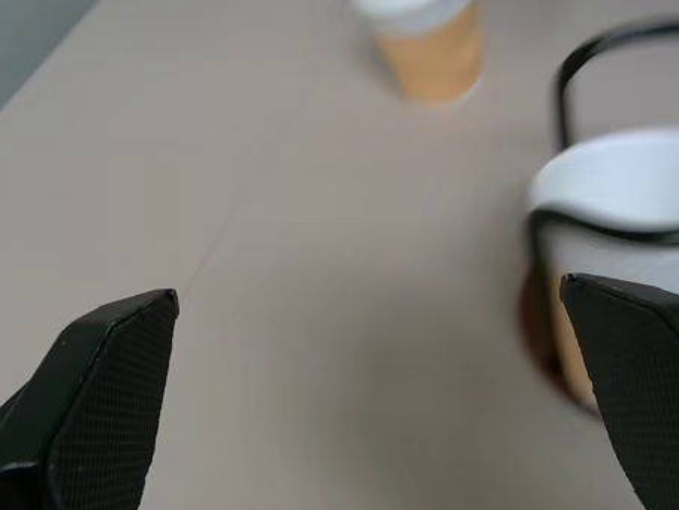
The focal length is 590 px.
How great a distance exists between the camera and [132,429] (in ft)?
0.261

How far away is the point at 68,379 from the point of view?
67mm

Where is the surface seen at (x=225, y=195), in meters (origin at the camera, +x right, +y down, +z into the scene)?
(-0.079, -0.041, 0.401)

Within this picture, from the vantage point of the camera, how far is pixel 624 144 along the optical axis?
181mm

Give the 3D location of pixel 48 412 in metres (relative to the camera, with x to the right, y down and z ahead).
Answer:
(-0.032, 0.017, 0.062)

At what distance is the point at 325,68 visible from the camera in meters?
0.440

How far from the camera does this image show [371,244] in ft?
1.112

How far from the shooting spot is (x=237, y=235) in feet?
1.236

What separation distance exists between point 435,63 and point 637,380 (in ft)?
0.980

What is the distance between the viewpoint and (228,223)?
1.264 feet

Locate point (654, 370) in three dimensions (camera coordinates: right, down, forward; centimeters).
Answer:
(4.2, 1.5, 8.1)

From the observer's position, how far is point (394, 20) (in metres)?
0.332

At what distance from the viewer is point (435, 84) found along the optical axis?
36.7 cm
